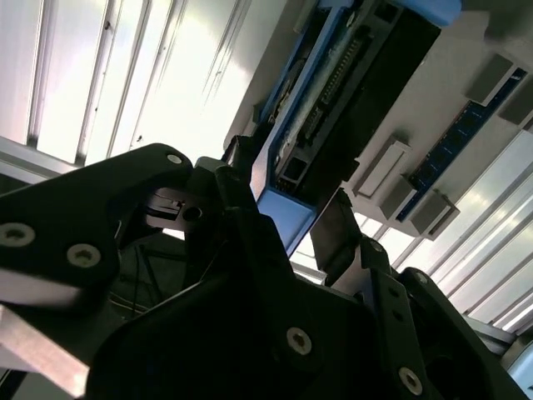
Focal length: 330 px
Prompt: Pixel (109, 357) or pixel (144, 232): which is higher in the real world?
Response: Pixel (109, 357) is higher.

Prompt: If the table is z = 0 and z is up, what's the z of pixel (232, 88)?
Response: It's 0.0 centimetres up.

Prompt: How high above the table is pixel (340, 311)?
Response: It's 20.3 centimetres up.

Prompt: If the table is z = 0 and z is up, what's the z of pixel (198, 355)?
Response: It's 22.3 centimetres up.

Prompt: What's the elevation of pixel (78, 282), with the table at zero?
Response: Its height is 22.0 centimetres.

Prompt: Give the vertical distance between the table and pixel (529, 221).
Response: It's 0.0 centimetres up.

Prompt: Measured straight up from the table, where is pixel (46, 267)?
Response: Its height is 21.9 centimetres.

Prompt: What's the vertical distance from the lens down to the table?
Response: It's 26.3 centimetres up.

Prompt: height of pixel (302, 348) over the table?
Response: It's 22.3 centimetres up.

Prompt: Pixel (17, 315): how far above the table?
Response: Its height is 22.4 centimetres.

